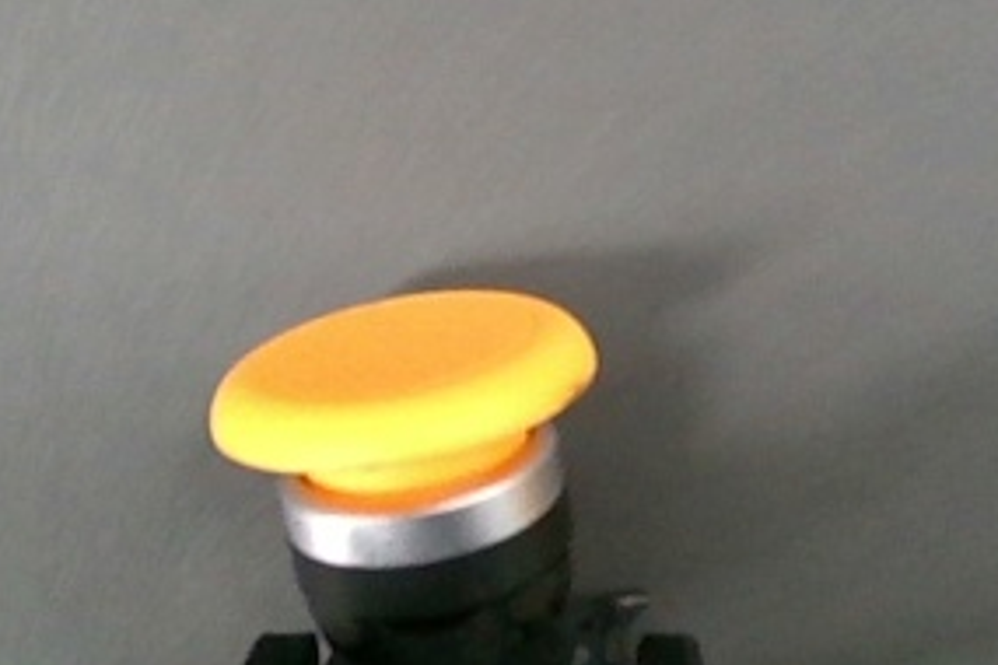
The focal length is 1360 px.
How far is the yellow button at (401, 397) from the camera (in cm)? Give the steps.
Physical size ≈ 3.8 cm
Edge pixels: (211, 427), (591, 369)
Apparent size = sqrt((591 - 211)^2 + (427 - 369)^2) = 384 px
Depth = focal length * physical size / apparent size = 1360 * 3.8 / 384 = 13.5 cm
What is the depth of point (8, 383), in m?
0.17
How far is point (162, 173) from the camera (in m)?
0.16
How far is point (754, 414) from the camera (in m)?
0.17
